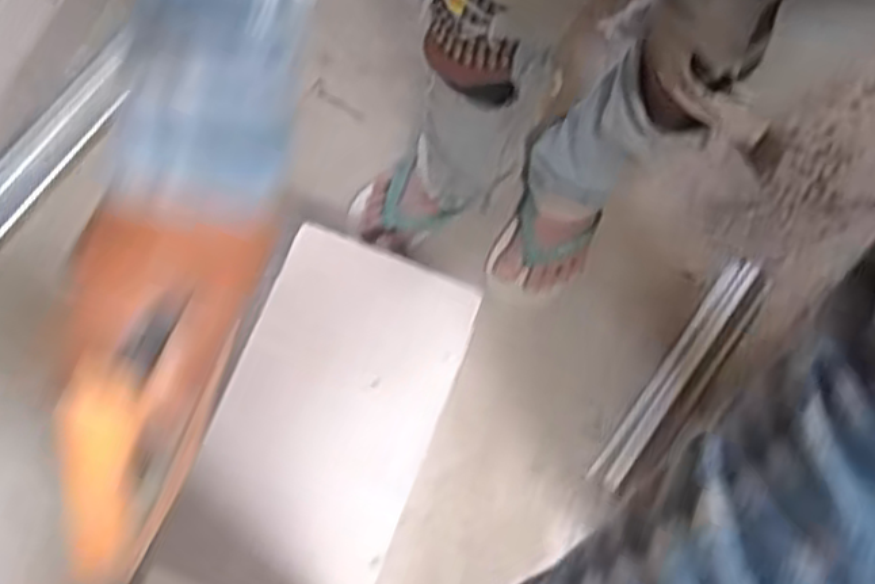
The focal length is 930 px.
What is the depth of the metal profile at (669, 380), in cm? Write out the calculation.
Endpoints: (757, 265), (607, 494)
Actual size ≈ 34.3 cm
Size in the image = √((757 - 607)² + (494 - 265)²) = 274 px
Distance = focal length × actual size / size in the image = 930 × 34.3 / 274 = 116.4 cm
